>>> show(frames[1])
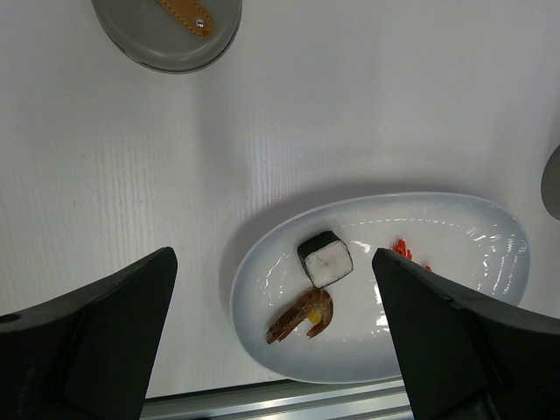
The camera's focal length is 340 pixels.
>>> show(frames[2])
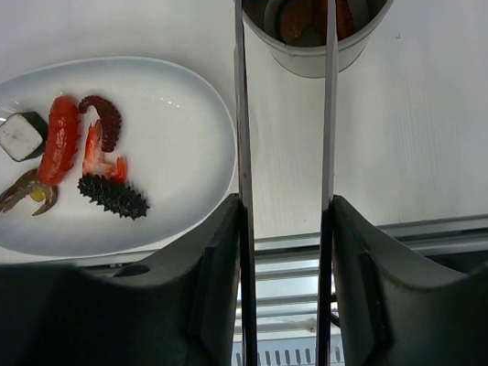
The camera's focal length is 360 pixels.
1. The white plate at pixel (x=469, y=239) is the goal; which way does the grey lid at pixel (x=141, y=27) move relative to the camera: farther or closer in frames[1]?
farther
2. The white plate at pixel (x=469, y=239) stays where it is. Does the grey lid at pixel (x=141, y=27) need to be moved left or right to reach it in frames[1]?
right
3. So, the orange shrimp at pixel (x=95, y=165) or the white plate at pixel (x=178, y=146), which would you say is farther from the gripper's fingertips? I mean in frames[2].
the orange shrimp
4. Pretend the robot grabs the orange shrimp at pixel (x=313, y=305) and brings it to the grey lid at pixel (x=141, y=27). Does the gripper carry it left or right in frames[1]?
left
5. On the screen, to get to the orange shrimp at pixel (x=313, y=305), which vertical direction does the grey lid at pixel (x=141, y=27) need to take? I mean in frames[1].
down
